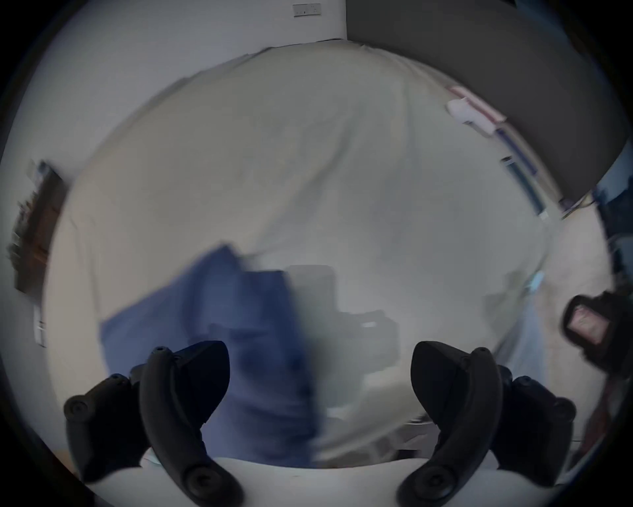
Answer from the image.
> Looking at this photo, what's the depth of pixel 244,153?
0.229 m
> Looking at this photo, what's the depth of pixel 201,189?
0.206 m
> Looking at this photo, what's the depth of pixel 381,163?
0.236 m
